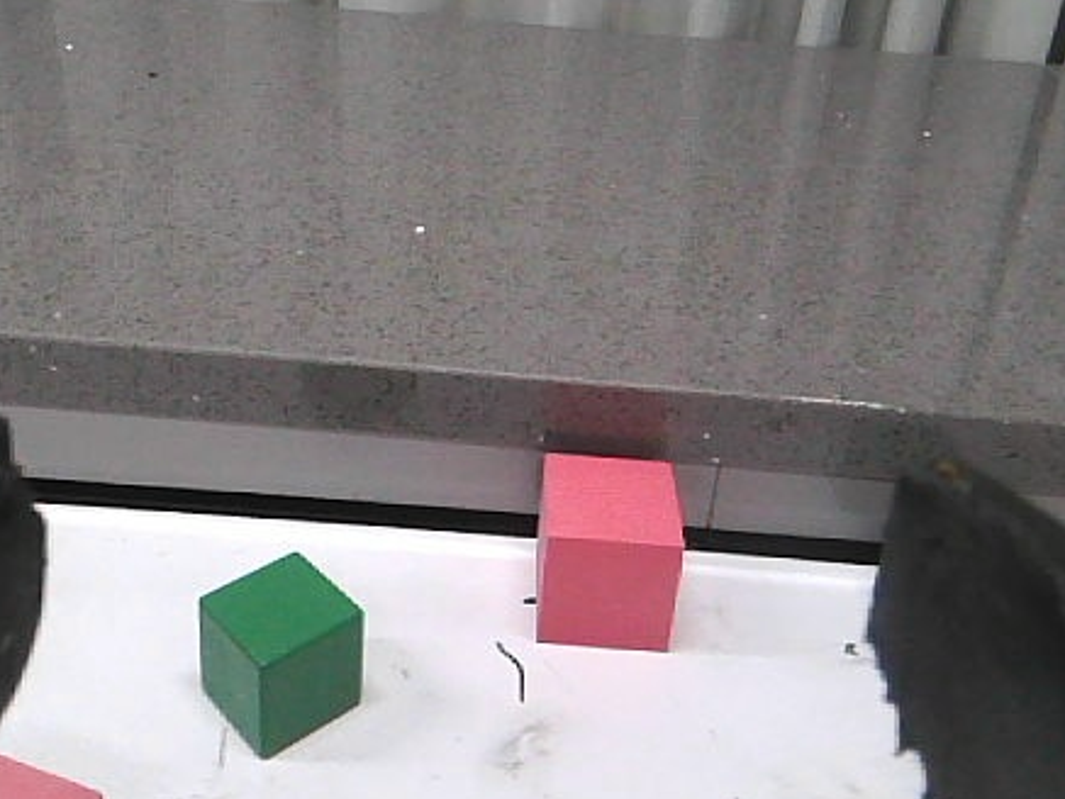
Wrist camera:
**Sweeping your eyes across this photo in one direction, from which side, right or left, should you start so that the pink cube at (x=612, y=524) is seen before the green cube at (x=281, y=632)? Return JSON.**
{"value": "right"}

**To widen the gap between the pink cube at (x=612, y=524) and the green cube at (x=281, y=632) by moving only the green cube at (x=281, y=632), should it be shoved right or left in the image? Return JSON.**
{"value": "left"}

